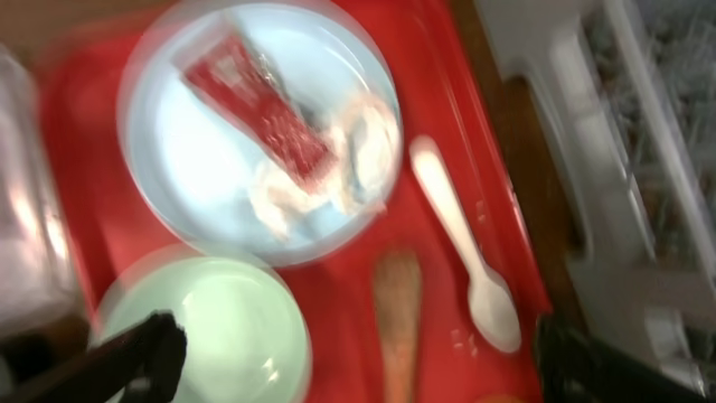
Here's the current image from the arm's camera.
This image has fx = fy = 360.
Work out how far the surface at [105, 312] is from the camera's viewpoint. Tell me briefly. The camera is 23.8 cm from the surface at [105, 312].
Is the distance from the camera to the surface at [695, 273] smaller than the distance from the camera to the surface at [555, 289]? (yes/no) yes
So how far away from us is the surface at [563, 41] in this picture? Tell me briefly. Somewhere near 22.8 cm.
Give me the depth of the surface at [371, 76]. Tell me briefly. Roughly 25.8 cm from the viewpoint.
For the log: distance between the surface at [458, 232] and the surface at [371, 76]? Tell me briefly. Close to 12.8 cm.
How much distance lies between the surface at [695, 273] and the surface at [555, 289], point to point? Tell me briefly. Straight line: 9.9 cm.
